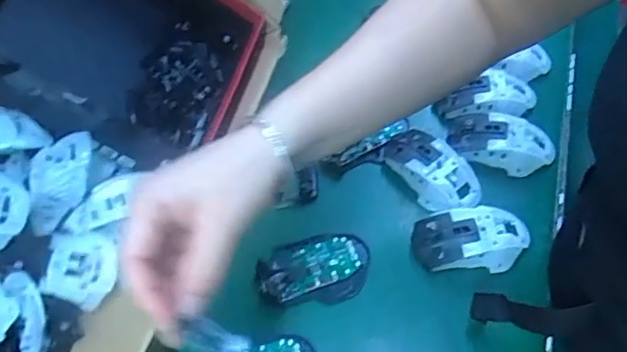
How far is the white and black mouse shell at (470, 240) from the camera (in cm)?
54.6
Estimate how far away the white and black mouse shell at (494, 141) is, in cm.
60.6
